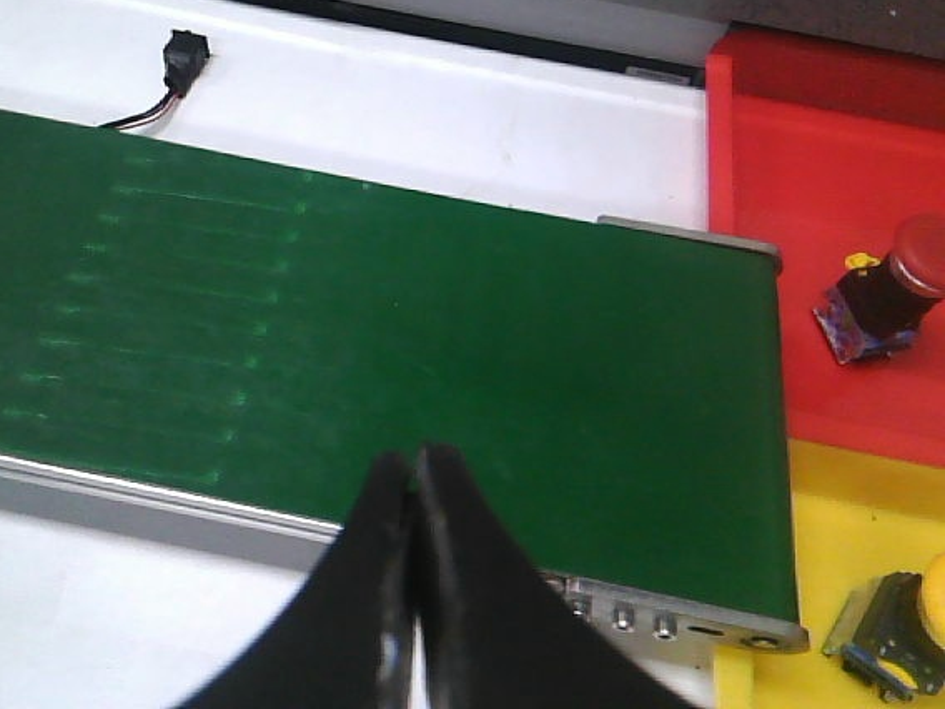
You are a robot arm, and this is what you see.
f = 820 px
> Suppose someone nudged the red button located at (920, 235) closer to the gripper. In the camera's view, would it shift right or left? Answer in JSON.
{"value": "left"}
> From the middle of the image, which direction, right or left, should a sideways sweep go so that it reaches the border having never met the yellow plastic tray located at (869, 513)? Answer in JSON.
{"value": "left"}
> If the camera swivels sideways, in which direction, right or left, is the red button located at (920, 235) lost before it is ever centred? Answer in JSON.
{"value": "left"}
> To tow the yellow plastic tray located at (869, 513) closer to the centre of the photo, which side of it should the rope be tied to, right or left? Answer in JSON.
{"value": "left"}
